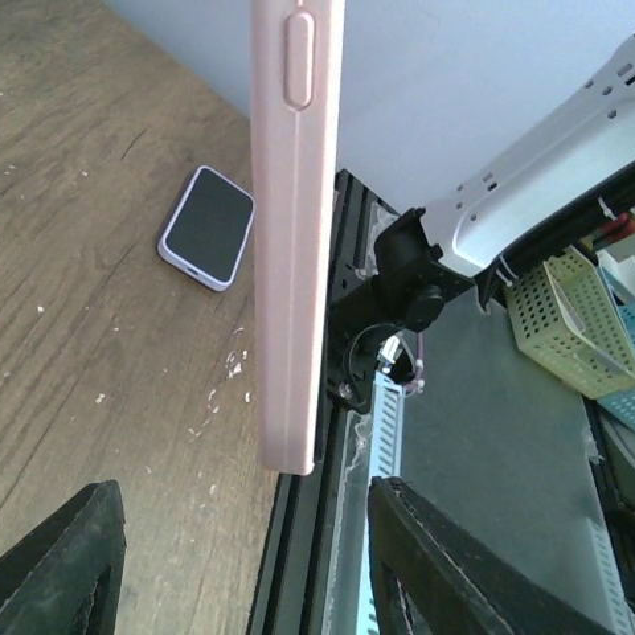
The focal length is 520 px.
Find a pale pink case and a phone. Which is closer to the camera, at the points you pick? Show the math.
Pale pink case: pixel (296, 36), depth ≈ 6.5 cm
Phone: pixel (203, 241), depth ≈ 49.2 cm
Depths: 6.5 < 49.2
Closer: pale pink case
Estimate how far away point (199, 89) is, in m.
0.657
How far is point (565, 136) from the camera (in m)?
0.360
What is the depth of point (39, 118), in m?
0.469
